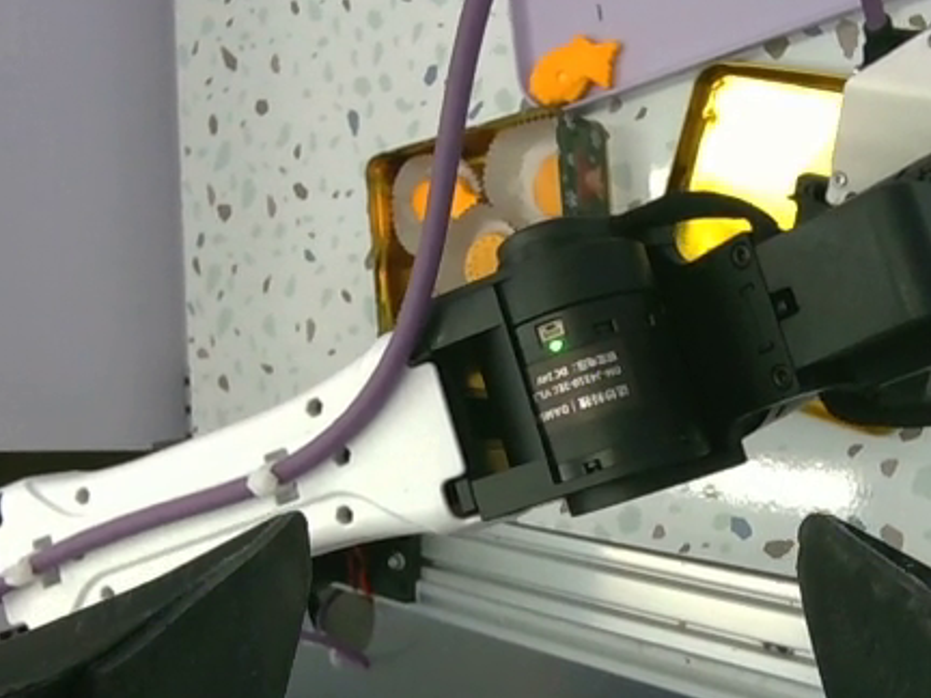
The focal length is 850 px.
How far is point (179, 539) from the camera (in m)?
0.27
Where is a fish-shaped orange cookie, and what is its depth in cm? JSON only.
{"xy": [578, 67], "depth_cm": 53.1}
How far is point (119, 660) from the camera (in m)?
0.09
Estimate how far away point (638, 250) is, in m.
0.24
